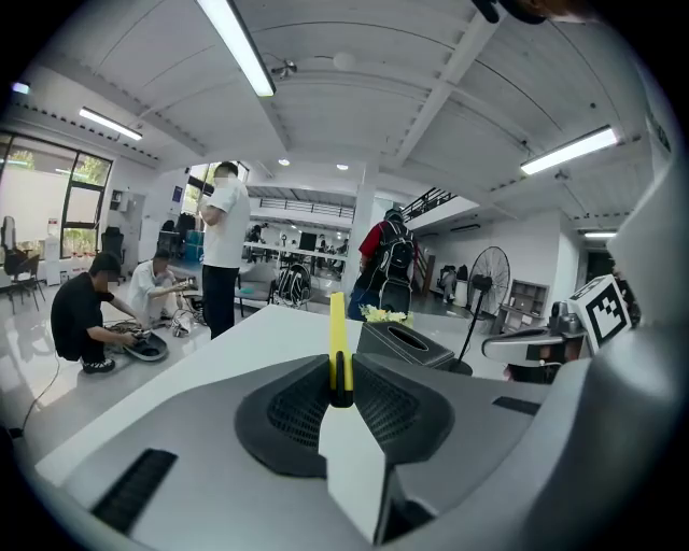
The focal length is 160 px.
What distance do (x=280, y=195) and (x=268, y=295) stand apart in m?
1.612

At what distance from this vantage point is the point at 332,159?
2381mm

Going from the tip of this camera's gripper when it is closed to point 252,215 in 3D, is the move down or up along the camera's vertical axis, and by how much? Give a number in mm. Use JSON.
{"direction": "up", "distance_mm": 936}

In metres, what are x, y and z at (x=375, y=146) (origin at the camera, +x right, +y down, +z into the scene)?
(0.566, -2.095, 2.157)

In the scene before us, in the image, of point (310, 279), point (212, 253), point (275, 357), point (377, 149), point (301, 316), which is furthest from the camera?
point (377, 149)

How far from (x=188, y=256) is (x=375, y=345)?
19.487 ft

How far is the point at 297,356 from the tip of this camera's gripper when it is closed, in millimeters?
317

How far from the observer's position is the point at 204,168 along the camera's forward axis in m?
4.229

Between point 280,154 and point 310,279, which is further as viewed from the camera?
point 280,154

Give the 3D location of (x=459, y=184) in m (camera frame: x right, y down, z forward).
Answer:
(2.183, -1.703, 2.337)

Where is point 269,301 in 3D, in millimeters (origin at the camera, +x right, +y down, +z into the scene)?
(-806, 283, 1768)

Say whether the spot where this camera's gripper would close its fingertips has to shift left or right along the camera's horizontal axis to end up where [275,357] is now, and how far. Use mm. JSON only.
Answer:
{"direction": "left", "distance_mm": 161}

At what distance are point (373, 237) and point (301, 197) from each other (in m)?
1.559

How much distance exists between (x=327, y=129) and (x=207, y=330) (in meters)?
3.162

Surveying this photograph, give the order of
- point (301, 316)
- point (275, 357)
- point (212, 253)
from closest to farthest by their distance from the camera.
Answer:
1. point (275, 357)
2. point (301, 316)
3. point (212, 253)

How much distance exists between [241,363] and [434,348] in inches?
16.56

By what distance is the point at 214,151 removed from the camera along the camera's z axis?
2300 mm

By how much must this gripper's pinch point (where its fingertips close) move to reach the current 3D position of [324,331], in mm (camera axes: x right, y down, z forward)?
(-60, 132, 421)

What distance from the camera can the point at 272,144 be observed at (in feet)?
7.249

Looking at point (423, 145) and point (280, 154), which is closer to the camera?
point (423, 145)

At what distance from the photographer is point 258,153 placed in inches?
93.47

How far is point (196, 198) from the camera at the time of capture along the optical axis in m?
4.376

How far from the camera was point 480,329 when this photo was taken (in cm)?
272.7

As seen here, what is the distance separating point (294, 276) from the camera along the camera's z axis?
1.644 metres

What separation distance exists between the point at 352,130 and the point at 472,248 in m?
4.340

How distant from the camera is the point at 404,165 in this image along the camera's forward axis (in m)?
2.320
